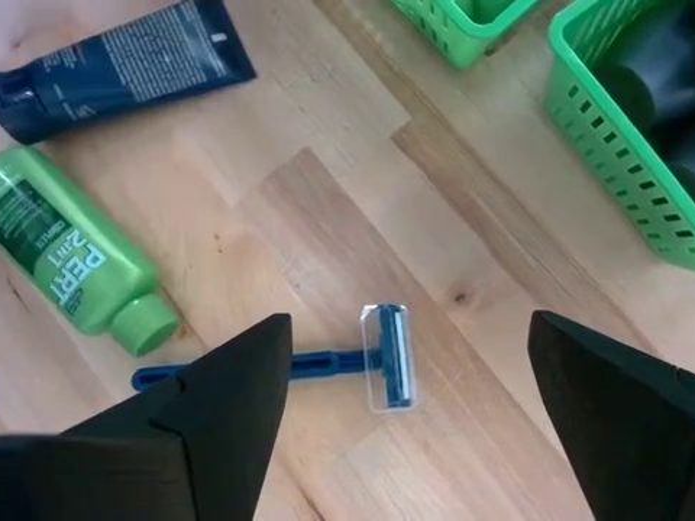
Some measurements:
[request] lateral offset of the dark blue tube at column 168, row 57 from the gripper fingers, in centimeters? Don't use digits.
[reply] Left by ten centimetres
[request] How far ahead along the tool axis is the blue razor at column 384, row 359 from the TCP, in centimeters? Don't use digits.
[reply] Seven centimetres
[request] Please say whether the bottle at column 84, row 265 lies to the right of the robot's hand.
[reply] Nope
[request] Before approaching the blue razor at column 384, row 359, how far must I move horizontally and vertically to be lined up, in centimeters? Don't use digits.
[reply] Left by one centimetre, down by five centimetres
